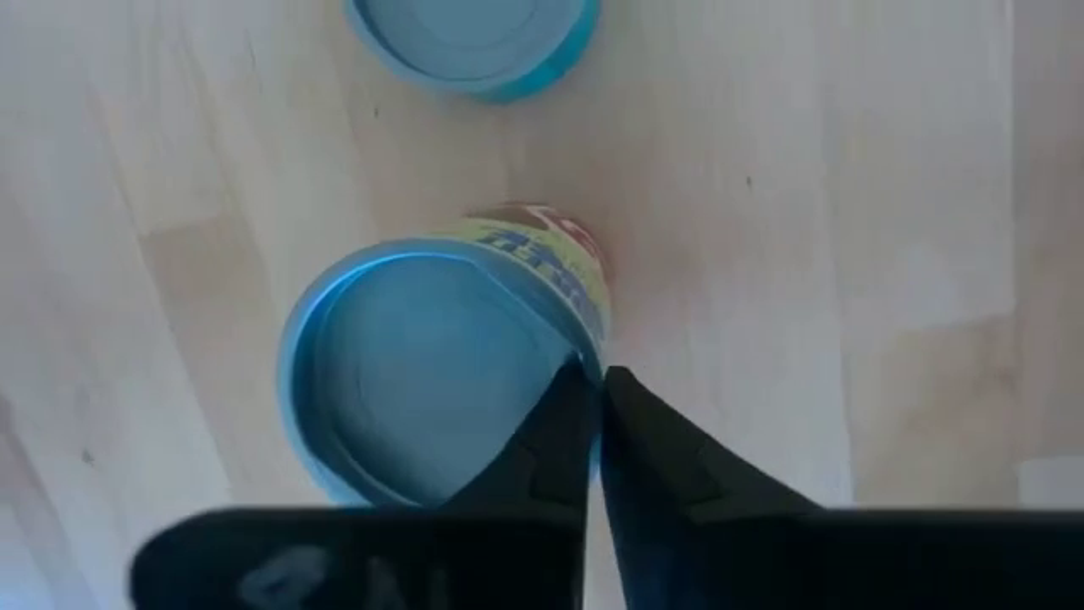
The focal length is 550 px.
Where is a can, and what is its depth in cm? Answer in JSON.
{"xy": [492, 49], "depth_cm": 13.3}
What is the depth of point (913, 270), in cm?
15.3
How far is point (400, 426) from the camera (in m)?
0.123
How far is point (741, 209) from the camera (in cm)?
15.6
